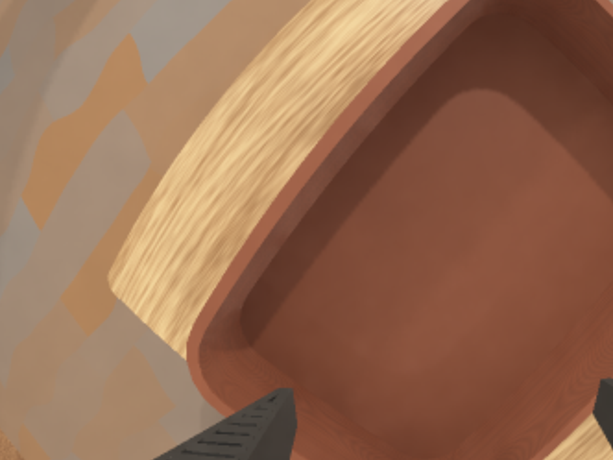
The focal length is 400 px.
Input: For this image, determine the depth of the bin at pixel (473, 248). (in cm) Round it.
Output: 21 centimeters
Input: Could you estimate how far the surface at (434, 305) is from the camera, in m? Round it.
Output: 0.22 meters
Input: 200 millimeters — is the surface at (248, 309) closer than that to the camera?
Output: no
